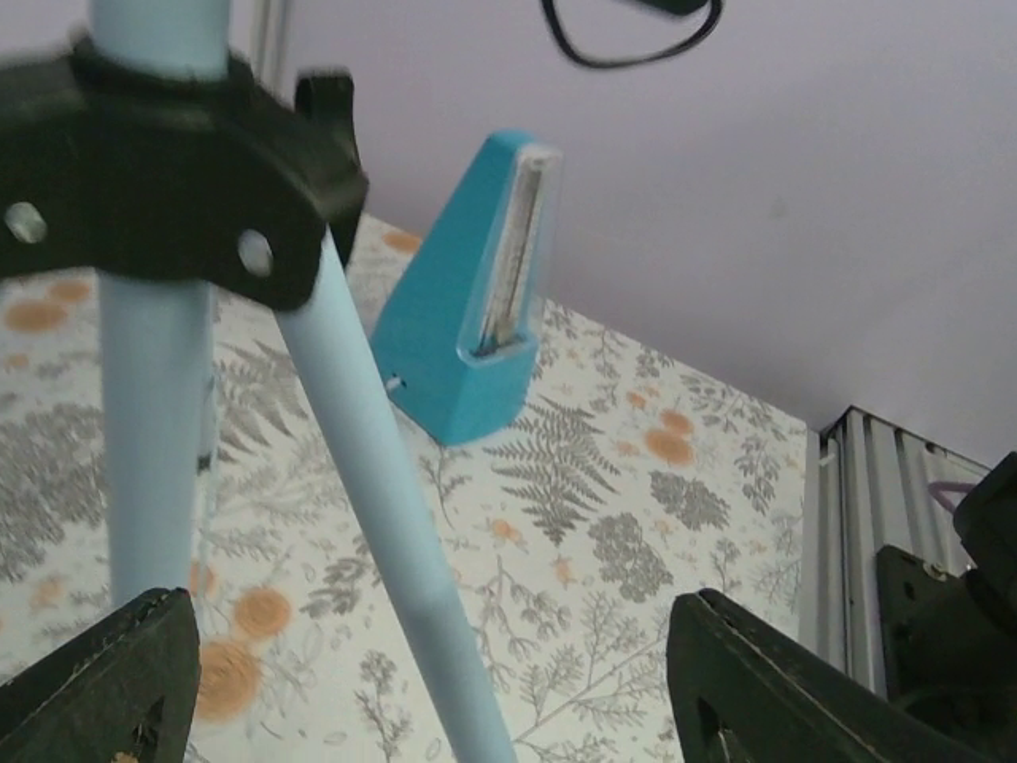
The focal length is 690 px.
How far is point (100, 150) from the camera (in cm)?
10.2
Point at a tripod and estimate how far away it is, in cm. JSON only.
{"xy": [113, 158], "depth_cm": 10.2}
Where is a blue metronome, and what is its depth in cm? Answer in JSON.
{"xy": [460, 321], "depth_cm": 45.0}
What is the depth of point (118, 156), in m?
0.102
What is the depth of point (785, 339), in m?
0.676
